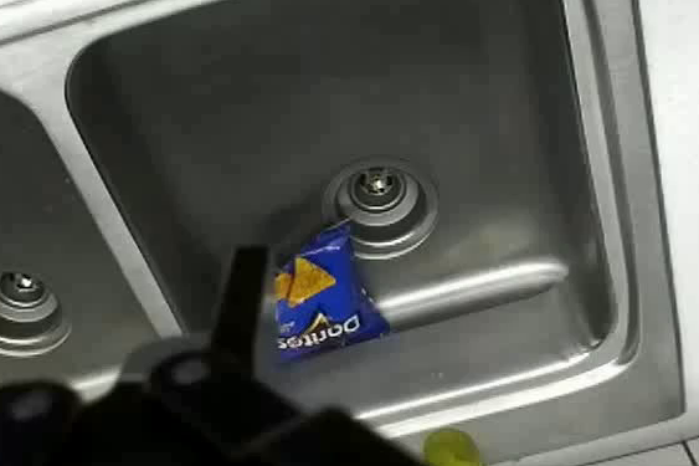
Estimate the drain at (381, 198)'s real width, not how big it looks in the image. 8.5 cm
